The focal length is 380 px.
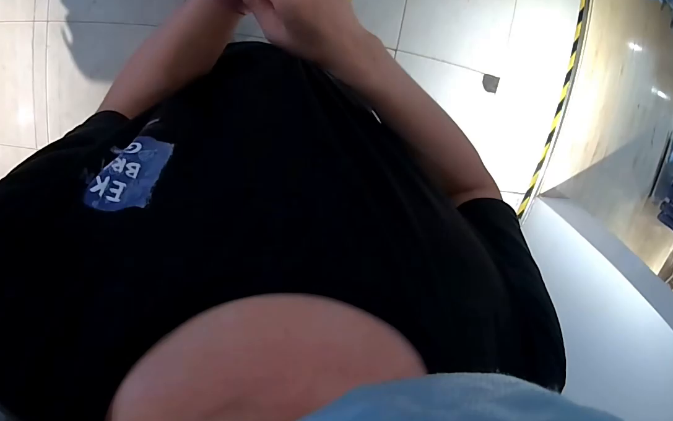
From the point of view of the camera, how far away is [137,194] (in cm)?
20.7

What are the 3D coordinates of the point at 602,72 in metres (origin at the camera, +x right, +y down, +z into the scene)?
(1.533, -0.664, 1.639)

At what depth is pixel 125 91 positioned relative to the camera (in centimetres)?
32.4

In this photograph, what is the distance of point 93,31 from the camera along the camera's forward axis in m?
1.061

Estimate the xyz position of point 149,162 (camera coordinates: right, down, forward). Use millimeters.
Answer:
(-124, -31, 231)

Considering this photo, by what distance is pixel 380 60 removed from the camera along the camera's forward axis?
0.355 metres

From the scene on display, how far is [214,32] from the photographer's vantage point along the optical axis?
355mm

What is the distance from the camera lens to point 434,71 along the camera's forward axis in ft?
4.801

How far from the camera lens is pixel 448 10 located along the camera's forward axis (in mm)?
1371

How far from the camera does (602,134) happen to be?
180.6 centimetres

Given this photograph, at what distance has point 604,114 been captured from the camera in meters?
1.759

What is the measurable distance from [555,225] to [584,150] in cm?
77.5

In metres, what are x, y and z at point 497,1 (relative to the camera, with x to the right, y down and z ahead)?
(0.766, -0.876, 1.405)
